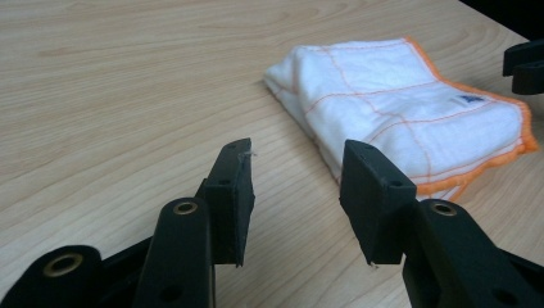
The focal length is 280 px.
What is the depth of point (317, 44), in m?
0.259
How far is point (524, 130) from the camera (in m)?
0.177
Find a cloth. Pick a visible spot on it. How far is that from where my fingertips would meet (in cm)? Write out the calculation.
Where the fingertips would meet: pixel (297, 170), depth ≈ 11.2 cm
Cloth: pixel (363, 91), depth ≈ 18.5 cm
Ahead = object depth - fingertip depth = 18.5 - 11.2 = 7.3 cm
Right of the fingertips ≈ 5.1 cm
Down from the fingertips ≈ -4.8 cm
Distance = √(ahead² + right² + down²) = √(7.3² + 5.1² + (-4.8)²) = 10.1 cm
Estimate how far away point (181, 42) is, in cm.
22.2
